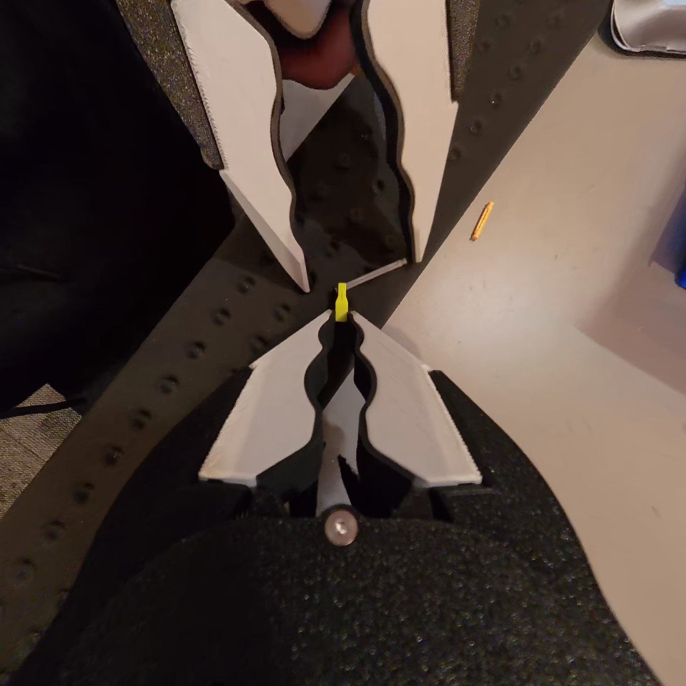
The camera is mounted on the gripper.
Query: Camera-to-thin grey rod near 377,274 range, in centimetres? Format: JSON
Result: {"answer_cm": 15.4}
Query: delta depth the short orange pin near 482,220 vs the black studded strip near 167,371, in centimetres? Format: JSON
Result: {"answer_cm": 3.1}
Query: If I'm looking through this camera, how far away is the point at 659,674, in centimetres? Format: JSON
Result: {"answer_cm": 16.5}
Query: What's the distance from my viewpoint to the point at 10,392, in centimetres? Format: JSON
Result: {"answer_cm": 18.4}
